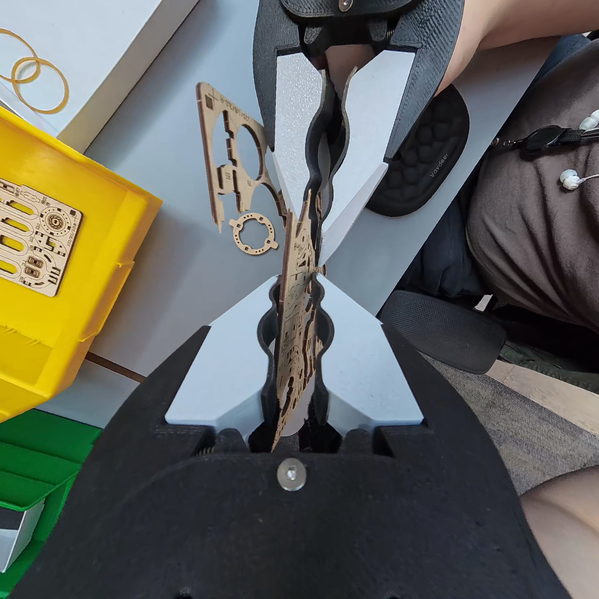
Depth-wise, the table at x=181, y=291 exceeds the thin laser-cut wooden parts sheet at x=294, y=340 by 120 millimetres.
The camera sees the chair armrest at x=444, y=327 at a depth of 408 millimetres.
The estimated distance from the table at x=181, y=291 to the surface at x=392, y=105 is 236 millimetres.
As the crow flies, the chair armrest at x=444, y=327 to the thin laser-cut wooden parts sheet at x=294, y=340 is 356 millimetres.
The camera is separated from the surface at x=567, y=562 by 122 millimetres.
The camera's distance to the surface at x=464, y=319 is greater than its distance to the surface at x=540, y=282 by 92 millimetres.
From where the picture was taken, the surface at x=460, y=347 is about 421 millimetres away.
